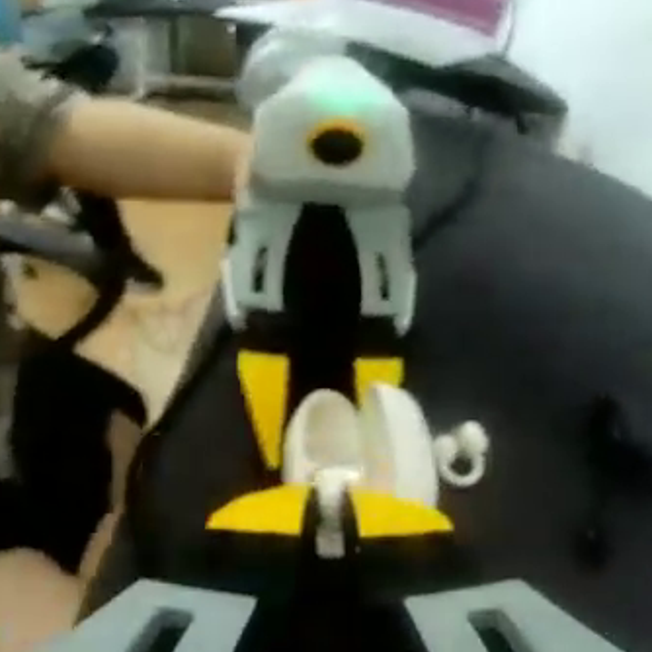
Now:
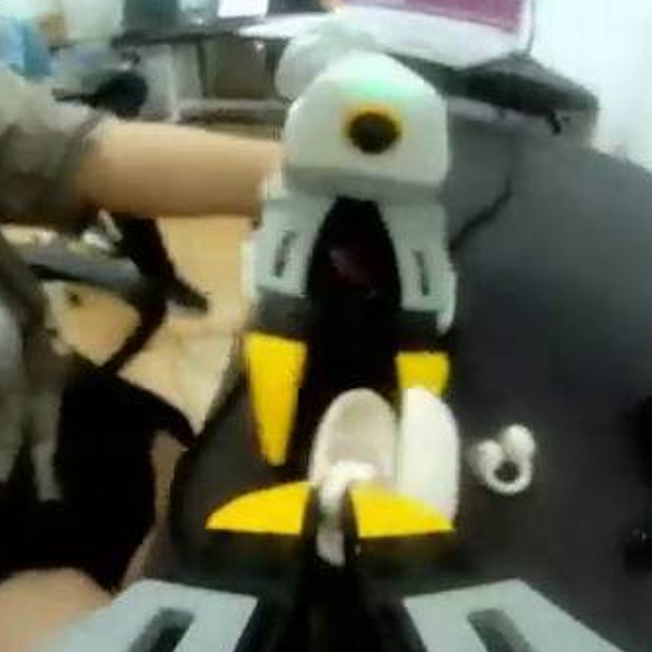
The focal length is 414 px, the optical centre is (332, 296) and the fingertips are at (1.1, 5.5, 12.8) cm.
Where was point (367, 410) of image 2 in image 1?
[333, 411]
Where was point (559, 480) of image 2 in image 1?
[511, 476]
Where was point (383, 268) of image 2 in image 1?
[346, 273]
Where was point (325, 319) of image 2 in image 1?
[291, 321]
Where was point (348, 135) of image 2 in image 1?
[314, 147]
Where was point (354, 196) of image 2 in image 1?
[320, 202]
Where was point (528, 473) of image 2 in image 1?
[480, 467]
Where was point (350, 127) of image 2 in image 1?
[316, 140]
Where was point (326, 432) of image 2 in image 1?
[297, 431]
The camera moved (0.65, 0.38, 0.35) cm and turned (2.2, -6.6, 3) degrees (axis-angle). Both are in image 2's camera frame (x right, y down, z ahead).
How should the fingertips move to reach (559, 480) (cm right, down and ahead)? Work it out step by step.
In image 1: (511, 476)
Lens distortion: too large to triangulate
Depth ≈ 16.0 cm
Right of the camera ≈ 10.7 cm
Down from the camera ≈ 8.7 cm
From the fingertips = (right, down, depth) − fingertips = (10.7, 8.7, 16.0) − (1.1, 5.5, 12.8) = (9.6, 3.2, 3.2) cm
Between the fingers? no
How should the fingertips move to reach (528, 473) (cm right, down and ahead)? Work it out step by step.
In image 1: (480, 467)
Lens distortion: too large to triangulate
Depth ≈ 15.5 cm
Right of the camera ≈ 8.6 cm
Down from the camera ≈ 7.8 cm
From the fingertips = (right, down, depth) − fingertips = (8.6, 7.8, 15.5) − (1.1, 5.5, 12.8) = (7.5, 2.3, 2.7) cm
Between the fingers? no
